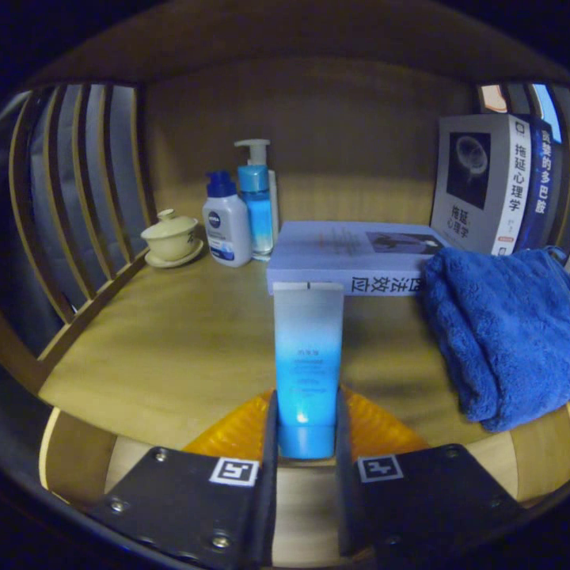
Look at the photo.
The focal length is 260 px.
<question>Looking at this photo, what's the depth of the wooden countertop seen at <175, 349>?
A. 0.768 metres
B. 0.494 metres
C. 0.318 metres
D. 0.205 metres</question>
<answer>D</answer>
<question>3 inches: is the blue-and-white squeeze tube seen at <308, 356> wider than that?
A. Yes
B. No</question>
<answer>B</answer>
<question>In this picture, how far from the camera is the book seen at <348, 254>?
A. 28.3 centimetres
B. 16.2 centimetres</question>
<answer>A</answer>
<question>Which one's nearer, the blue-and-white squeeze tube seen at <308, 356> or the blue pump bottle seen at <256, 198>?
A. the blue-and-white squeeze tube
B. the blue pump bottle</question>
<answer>A</answer>
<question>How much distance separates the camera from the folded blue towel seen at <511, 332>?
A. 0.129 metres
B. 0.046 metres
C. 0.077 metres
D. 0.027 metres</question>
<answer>A</answer>
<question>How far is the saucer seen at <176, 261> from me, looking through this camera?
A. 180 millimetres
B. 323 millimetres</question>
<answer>B</answer>
